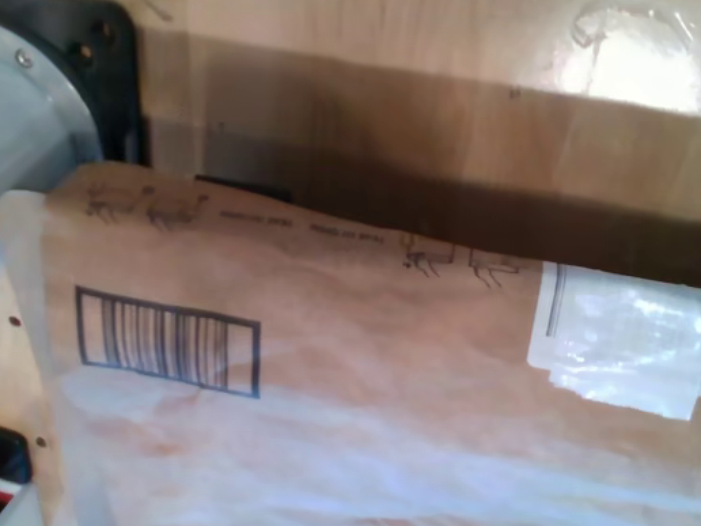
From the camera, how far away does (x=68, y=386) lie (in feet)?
1.151

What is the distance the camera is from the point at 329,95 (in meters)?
0.362

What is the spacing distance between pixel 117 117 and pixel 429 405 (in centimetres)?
20.3

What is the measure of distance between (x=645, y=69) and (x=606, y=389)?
4.94 inches

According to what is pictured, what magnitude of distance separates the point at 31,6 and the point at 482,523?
11.97 inches

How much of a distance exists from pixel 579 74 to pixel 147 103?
19.5cm

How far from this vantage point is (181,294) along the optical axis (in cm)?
30.7

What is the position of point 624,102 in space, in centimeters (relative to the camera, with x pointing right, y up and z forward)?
(10.8, 6.3, 33.1)

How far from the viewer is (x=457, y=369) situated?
11.58 inches

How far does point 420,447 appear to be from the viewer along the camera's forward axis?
32.1 centimetres

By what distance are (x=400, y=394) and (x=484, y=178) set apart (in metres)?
0.111

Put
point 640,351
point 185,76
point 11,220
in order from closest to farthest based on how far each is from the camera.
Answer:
point 640,351 → point 11,220 → point 185,76

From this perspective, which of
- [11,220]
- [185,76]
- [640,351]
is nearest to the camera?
[640,351]

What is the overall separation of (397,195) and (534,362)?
11.9cm

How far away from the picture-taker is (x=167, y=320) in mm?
313

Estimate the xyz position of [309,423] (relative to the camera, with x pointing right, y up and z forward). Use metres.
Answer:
(-0.016, -0.063, 0.327)

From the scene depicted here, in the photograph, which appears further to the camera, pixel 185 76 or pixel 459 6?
pixel 185 76

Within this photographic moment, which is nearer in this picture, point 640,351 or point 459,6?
point 640,351

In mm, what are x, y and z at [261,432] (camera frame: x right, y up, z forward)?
(-37, -70, 340)

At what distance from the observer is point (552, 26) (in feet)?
1.059

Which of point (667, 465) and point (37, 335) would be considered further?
point (37, 335)

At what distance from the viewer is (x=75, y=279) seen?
318mm

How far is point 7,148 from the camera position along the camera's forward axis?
347mm
